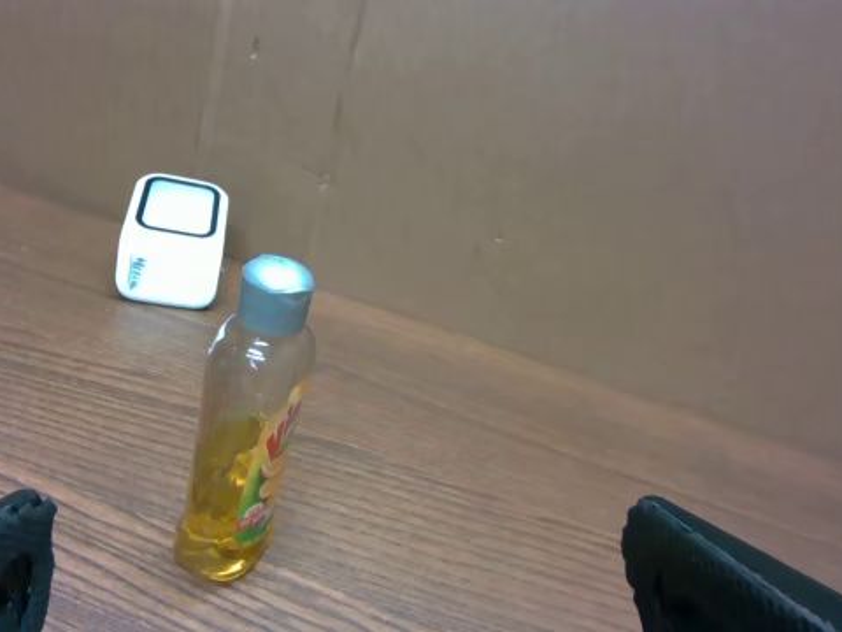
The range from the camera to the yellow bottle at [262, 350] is 24 cm.
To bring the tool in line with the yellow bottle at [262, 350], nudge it left.
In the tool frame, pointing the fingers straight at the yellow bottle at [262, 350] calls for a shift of 4 cm left and 4 cm down.
